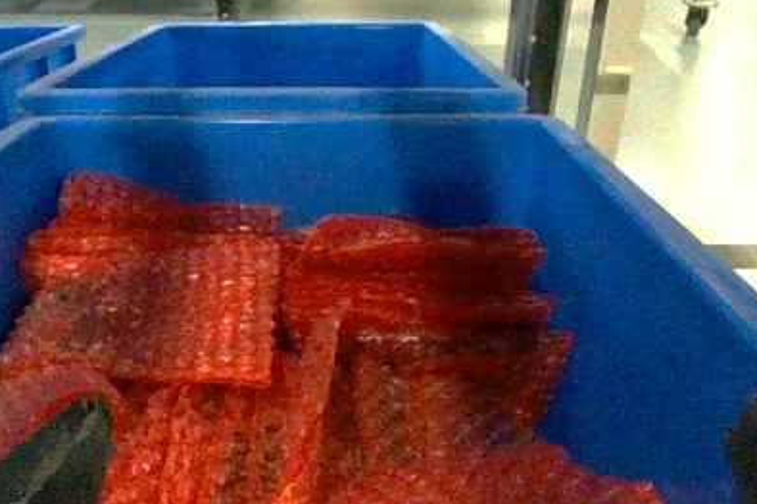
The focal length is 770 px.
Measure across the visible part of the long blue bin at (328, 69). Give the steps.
Actual size ≈ 34.7 cm
Opposite edges: (66, 69), (496, 69)
Apparent size = 496 - 66 = 430 px
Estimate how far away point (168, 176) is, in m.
0.503
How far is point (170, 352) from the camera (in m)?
0.360
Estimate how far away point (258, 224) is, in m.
0.466
